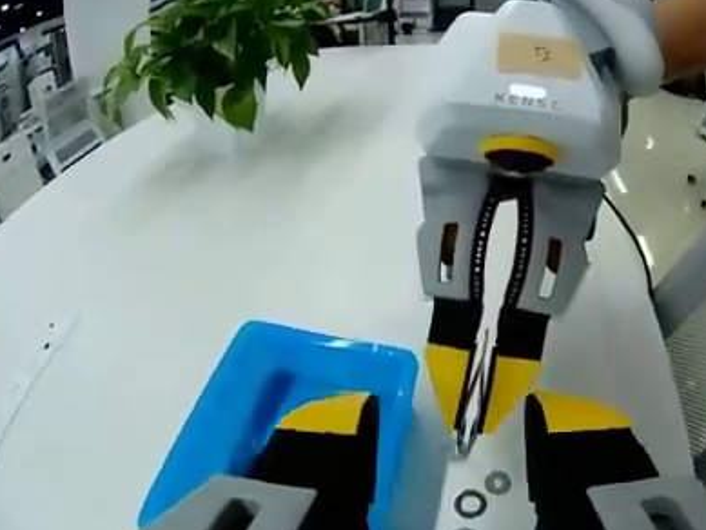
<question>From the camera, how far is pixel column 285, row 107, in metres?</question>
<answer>0.832m</answer>
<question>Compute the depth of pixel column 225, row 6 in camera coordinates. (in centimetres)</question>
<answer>46.7cm</answer>
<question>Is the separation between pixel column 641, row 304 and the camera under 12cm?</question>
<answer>No</answer>
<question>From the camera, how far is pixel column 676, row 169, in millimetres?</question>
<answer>1804mm</answer>
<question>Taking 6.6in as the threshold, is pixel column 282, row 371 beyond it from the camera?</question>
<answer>Yes</answer>
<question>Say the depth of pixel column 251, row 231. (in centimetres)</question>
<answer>44.4cm</answer>
